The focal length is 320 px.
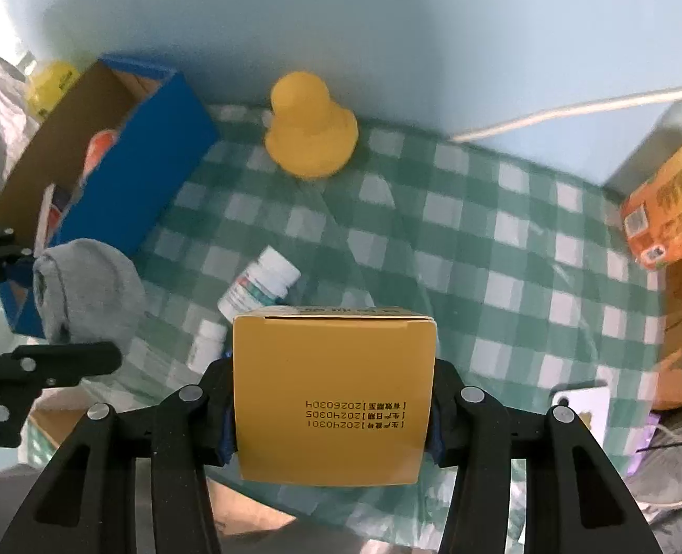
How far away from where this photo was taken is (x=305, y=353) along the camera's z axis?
0.082m

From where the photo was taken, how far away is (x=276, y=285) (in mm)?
261

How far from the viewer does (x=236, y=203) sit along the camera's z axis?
28.9cm

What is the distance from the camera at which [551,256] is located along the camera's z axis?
25.9cm

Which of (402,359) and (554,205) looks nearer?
(402,359)

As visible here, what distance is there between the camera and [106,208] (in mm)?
243

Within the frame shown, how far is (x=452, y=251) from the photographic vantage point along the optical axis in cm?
26.5

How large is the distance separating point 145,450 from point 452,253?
0.840 feet

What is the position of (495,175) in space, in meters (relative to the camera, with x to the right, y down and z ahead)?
(0.157, -0.101, 0.288)

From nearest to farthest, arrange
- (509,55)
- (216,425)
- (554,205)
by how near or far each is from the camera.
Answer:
(216,425) → (509,55) → (554,205)

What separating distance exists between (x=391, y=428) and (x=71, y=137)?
555 mm

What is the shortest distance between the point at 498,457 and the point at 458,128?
313mm

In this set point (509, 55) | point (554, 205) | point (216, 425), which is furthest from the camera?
point (554, 205)

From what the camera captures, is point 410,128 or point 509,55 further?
point 410,128

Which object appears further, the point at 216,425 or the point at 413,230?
the point at 413,230

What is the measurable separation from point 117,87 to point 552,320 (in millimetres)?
647

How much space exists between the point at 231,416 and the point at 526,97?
1.002ft

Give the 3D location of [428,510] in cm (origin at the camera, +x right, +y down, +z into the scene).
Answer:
(7.0, 18.6, 19.8)

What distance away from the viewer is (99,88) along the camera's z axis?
0.325 metres

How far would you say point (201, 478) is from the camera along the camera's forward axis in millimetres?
58

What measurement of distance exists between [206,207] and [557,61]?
34.2cm

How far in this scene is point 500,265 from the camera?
259mm

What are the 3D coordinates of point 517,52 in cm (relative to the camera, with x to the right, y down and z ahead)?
(14.3, -17.7, 18.1)
